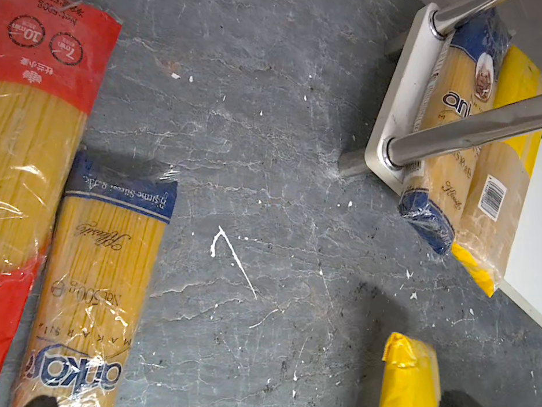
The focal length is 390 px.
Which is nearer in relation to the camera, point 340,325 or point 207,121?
point 207,121

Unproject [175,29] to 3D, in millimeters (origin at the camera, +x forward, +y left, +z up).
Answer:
(331, 83, 141)

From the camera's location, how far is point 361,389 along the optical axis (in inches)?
15.83

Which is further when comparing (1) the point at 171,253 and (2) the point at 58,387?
(1) the point at 171,253

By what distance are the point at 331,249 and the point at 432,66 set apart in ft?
0.674

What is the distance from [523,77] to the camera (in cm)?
45.9

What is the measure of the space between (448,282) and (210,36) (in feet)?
1.275

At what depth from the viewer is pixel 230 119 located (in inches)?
13.82

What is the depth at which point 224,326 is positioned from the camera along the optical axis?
0.328 m

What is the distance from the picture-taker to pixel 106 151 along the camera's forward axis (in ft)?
0.953

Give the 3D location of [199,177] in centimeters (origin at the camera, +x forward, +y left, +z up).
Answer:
(32.9, 6.2, 2.1)

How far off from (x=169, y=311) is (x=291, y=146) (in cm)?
18.4

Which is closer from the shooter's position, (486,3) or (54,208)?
(54,208)

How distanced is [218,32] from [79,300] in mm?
244

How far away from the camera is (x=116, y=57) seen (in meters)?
0.301

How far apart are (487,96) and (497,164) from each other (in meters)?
0.064

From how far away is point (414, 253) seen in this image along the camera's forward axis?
1.530 ft

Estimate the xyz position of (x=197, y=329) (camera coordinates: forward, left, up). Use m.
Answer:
(0.315, 0.061, -0.095)

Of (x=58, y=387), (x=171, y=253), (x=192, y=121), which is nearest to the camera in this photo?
(x=58, y=387)

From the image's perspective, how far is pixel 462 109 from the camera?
1.218 feet

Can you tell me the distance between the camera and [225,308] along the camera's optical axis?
1.083ft

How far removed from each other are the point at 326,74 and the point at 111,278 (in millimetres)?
293

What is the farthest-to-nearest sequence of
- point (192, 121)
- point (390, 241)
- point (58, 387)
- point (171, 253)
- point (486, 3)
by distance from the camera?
point (390, 241)
point (486, 3)
point (192, 121)
point (171, 253)
point (58, 387)
